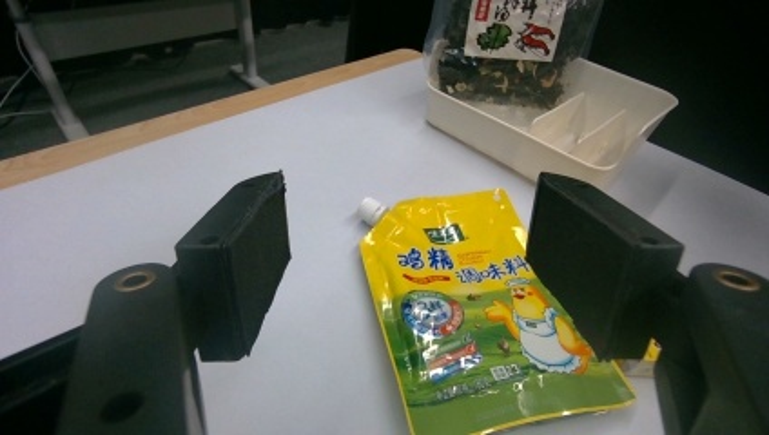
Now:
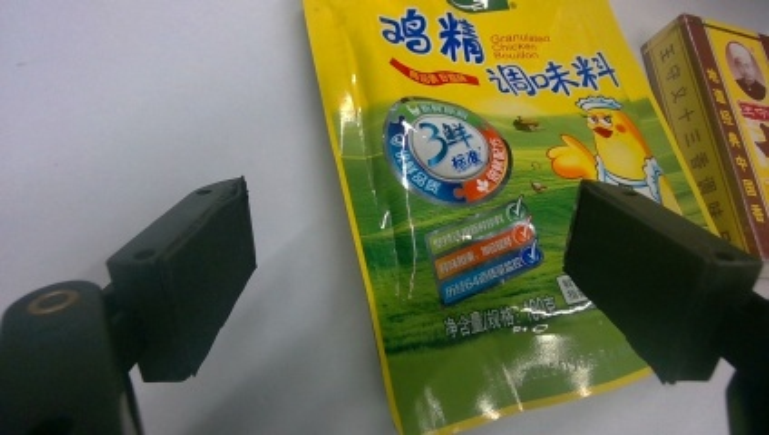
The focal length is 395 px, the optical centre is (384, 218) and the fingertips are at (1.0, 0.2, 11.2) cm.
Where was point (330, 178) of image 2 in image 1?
[377, 330]
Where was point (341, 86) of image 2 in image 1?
[381, 288]
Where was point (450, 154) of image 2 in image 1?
[433, 314]
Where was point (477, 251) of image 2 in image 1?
[448, 358]
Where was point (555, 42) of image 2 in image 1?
[493, 252]
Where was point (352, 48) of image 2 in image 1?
[385, 271]
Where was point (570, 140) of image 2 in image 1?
[497, 302]
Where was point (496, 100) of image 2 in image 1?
[459, 287]
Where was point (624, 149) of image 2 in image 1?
[531, 304]
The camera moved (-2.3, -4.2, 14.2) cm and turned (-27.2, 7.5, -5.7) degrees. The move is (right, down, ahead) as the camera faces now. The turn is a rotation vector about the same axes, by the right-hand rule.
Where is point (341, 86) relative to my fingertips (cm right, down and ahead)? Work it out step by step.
Same point in image 1: (381, 288)
Lens distortion: small
Without the rotation = (381, 288) rotated by (27.2, -7.5, 5.7) degrees = (330, 92)
Disparity in x = 330 - 341 = -11 px
Pixels from centre = 330 - 384 = -54 px
Depth = (focal length * move right - pixels from centre * move ahead) / disparity = (395 * (-2.3) - (-54) * 14.2) / (-11) = (-908.5 - (-766.8)) / (-11) = -141.7 / (-11) = 12.9 cm
Right of the camera = (x - centre x) * depth / focal length = (341 - 384) * 12.9 / 395 = -1.4 cm
Down from the camera = (y - centre y) * depth / focal length = (86 - 218) * 12.9 / 395 = -4.3 cm
From the fingertips = (right, down, depth) - fingertips = (-1.4, -4.3, 12.9) - (1.0, 0.2, 11.2) = (-2.4, -4.5, 1.7) cm
Between the fingers? no
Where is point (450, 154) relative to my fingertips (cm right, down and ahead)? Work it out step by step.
Same point in image 1: (433, 314)
Lens distortion: small
Without the rotation = (433, 314) rotated by (27.2, -7.5, 5.7) degrees = (380, 125)
Disparity in x = 380 - 450 = -70 px
Pixels from centre = 380 - 384 = -4 px
Depth = (focal length * move right - pixels from centre * move ahead) / disparity = (395 * (-2.3) - (-4) * 14.2) / (-70) = (-908.5 - (-56.8)) / (-70) = -851.7 / (-70) = 12.2 cm
Right of the camera = (x - centre x) * depth / focal length = (450 - 384) * 12.2 / 395 = 2.0 cm
Down from the camera = (y - centre y) * depth / focal length = (154 - 218) * 12.2 / 395 = -2.0 cm
From the fingertips = (right, down, depth) - fingertips = (2.0, -2.0, 12.2) - (1.0, 0.2, 11.2) = (1.0, -2.2, 1.0) cm
Between the fingers? no
